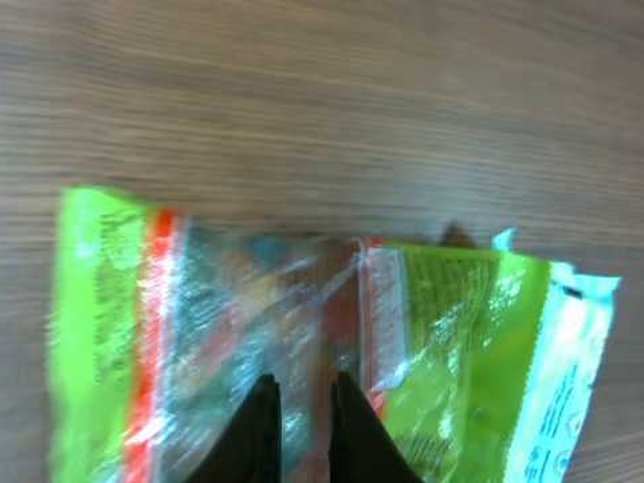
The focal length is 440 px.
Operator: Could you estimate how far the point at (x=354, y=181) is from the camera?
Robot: ~18 centimeters
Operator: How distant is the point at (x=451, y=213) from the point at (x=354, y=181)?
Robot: ~5 centimeters
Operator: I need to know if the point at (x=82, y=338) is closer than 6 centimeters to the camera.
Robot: Nope
